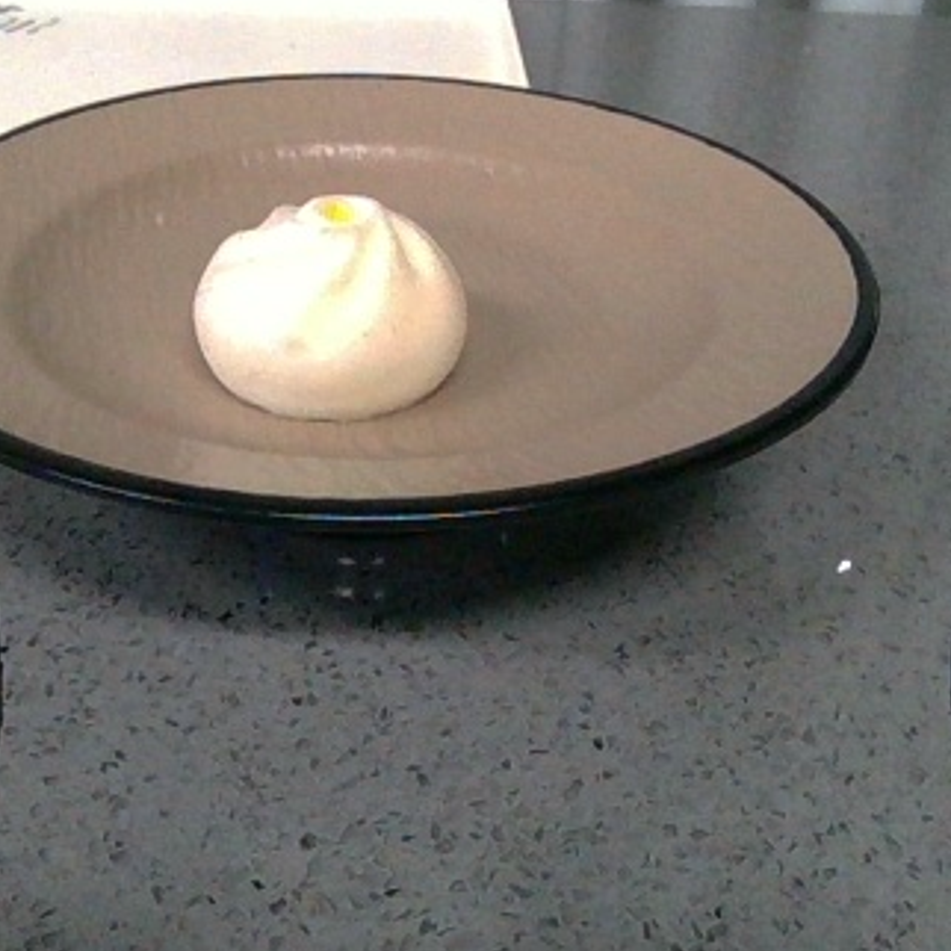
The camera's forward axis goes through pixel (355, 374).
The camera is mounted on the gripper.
Taking the camera as the origin, where is the cream-white bun? Express it as x, y, z in mm along x right, y down, z forward.
=> (-4, -13, 231)
